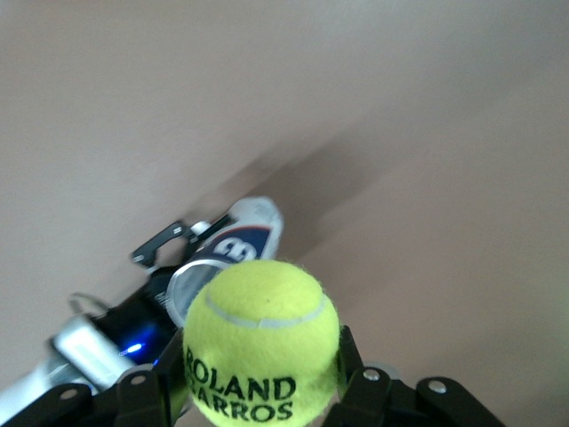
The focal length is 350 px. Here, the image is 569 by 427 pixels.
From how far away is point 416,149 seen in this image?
1.383 ft

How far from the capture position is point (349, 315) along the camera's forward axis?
52.4 cm

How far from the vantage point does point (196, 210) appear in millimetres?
468

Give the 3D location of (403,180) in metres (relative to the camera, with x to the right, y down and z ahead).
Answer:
(0.148, -0.044, 0.438)

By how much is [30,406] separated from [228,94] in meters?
0.369

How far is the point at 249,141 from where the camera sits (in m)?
0.429

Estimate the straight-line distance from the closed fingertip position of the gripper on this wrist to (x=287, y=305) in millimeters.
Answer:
43

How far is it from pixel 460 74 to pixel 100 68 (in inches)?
16.47

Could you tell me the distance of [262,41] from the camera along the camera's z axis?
385 mm

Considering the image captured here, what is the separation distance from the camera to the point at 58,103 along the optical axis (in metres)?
0.423

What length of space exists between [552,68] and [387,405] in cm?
44.3

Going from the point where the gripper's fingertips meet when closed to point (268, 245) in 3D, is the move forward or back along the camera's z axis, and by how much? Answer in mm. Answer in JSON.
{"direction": "forward", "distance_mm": 182}

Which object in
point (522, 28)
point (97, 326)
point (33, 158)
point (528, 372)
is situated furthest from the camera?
point (528, 372)

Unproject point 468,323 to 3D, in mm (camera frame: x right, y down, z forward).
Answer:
(276, 164, 517)

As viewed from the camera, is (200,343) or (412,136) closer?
(200,343)

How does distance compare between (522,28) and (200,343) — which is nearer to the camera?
(200,343)

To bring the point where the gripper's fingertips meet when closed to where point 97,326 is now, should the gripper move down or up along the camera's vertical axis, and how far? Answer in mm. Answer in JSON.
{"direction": "down", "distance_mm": 40}

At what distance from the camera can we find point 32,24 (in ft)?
1.278

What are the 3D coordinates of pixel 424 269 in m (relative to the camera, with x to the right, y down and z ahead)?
(0.195, 0.077, 0.486)

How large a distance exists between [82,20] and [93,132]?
127 millimetres

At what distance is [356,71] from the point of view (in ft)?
1.286

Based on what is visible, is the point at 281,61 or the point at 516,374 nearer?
the point at 281,61

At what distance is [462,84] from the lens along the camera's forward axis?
1.284 ft

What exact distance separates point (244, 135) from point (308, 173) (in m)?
0.093

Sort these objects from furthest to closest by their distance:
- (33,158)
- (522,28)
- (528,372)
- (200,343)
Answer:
1. (528,372)
2. (33,158)
3. (522,28)
4. (200,343)

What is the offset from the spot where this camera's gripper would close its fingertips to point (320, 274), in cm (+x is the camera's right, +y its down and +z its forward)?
(6.0, 2.6, 33.3)

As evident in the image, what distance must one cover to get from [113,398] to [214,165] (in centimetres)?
35.8
